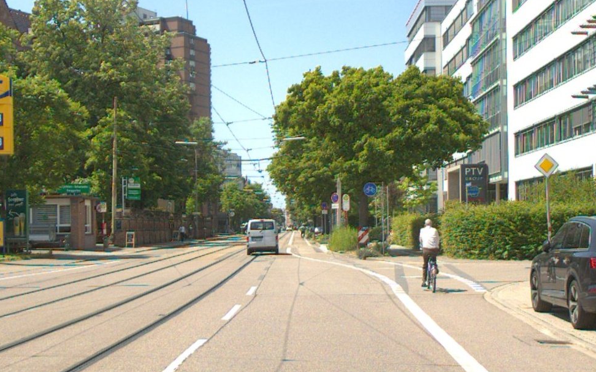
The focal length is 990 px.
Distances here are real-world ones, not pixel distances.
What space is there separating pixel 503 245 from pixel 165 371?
28896 mm

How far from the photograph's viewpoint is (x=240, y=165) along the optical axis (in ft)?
251

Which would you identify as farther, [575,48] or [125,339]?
[575,48]

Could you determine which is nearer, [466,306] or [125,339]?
[125,339]

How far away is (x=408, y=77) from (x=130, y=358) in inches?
1507

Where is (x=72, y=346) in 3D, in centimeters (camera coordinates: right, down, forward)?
(-292, 198, 1273)

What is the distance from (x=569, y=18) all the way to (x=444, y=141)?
29.7 feet

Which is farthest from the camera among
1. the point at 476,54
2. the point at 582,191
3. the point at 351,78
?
the point at 476,54

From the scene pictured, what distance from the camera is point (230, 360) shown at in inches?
441

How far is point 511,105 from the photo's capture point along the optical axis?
6809 centimetres

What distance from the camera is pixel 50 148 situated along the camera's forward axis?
2115 inches

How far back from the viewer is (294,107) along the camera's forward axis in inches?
2012

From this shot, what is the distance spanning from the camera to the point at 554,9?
187ft

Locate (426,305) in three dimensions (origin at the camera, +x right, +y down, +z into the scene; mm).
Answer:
(2546, 2259, 19551)

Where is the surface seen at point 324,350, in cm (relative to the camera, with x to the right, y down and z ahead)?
(33, 198, 1244)

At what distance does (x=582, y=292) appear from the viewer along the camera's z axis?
1537 centimetres

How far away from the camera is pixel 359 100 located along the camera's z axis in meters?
46.9

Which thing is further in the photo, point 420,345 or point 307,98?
point 307,98

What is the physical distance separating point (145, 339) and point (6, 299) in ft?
30.7

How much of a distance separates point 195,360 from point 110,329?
12.5ft

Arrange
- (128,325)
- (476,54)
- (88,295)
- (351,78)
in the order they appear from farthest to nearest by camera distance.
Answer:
1. (476,54)
2. (351,78)
3. (88,295)
4. (128,325)

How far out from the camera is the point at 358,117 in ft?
154

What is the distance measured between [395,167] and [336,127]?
8248 millimetres
